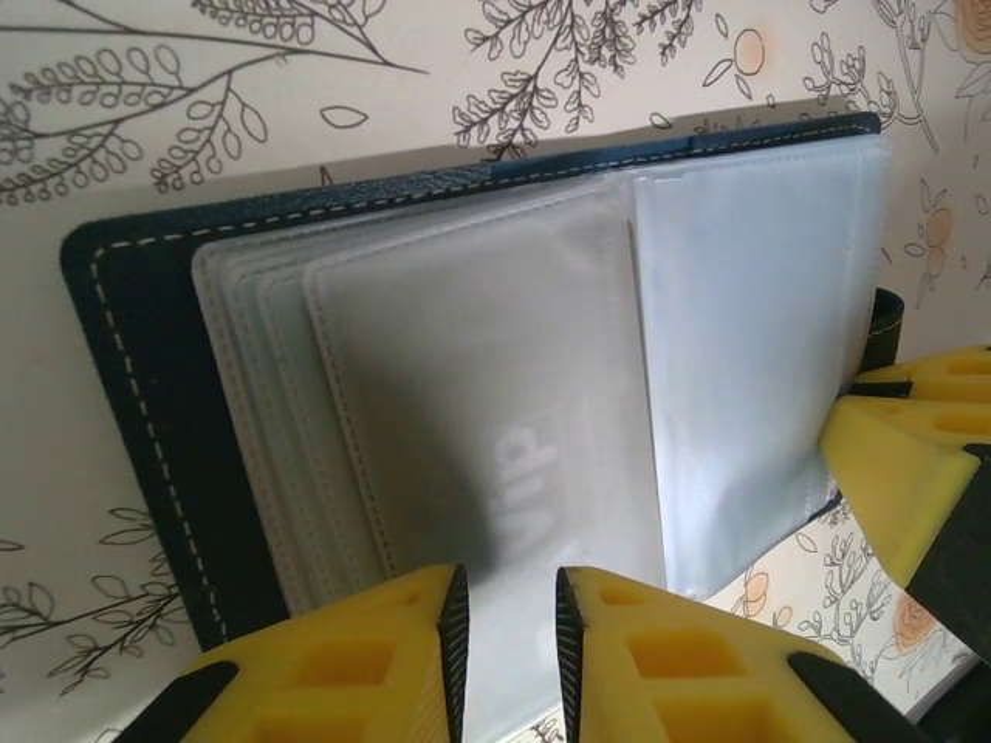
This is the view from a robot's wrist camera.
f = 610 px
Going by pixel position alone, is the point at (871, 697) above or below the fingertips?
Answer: below
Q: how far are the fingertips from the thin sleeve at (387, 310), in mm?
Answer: 47 millimetres
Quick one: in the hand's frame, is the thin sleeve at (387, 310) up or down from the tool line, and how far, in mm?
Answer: 43 millimetres up
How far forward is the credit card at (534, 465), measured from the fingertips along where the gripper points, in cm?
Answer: 1.6 centimetres
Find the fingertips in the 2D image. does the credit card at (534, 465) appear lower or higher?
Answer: higher
